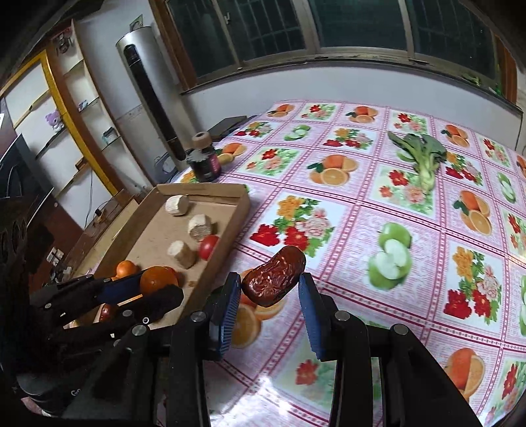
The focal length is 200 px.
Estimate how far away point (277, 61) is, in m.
1.089
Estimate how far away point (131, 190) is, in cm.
177.4
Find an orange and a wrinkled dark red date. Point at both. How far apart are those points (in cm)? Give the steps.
Orange: at (247, 326), depth ≈ 18.4 cm
Wrinkled dark red date: at (269, 282), depth ≈ 11.4 cm
Offset across the image ≈ 7.2 cm
Depth offset = 18.4 − 11.4 = 7.0 cm
Straight-line distance = √(offset across the image² + depth offset²) = √(7.2² + 7.0²) = 10.0 cm
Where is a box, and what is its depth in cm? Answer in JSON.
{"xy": [145, 237], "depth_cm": 30.8}
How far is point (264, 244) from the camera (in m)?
0.249
